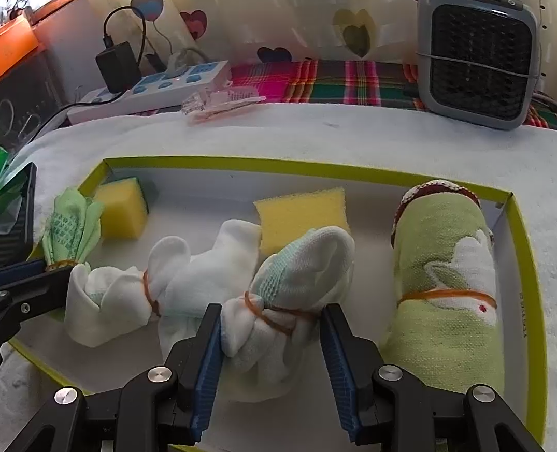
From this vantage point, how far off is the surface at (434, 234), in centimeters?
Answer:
~11.7 centimeters
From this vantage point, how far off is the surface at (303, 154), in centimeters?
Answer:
~23.9 centimeters
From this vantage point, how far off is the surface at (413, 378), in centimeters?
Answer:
~7.2 centimeters
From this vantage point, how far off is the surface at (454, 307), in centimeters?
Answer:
~9.8 centimeters
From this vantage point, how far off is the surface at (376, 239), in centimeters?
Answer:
~17.1 centimeters
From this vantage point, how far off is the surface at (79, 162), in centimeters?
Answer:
~29.2 centimeters
